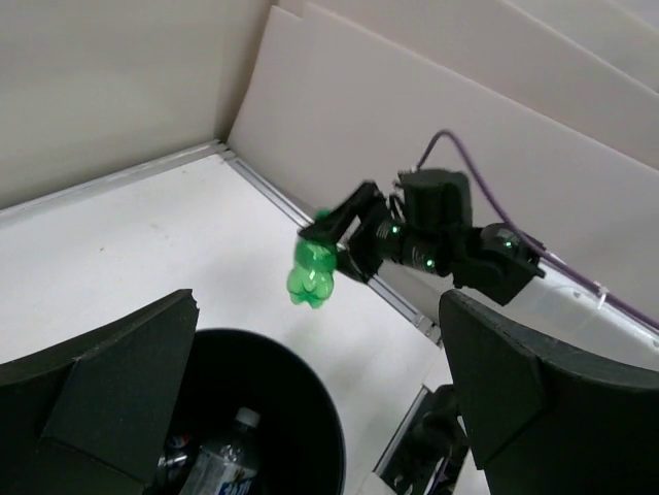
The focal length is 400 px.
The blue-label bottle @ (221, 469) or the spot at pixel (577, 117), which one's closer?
blue-label bottle @ (221, 469)
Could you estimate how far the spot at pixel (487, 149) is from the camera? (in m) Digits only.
0.746
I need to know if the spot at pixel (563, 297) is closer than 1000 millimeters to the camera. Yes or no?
yes
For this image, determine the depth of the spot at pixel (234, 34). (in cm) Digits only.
84.7
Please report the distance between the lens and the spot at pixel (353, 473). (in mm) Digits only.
618
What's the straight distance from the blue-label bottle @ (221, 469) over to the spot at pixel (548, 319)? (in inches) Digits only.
15.6
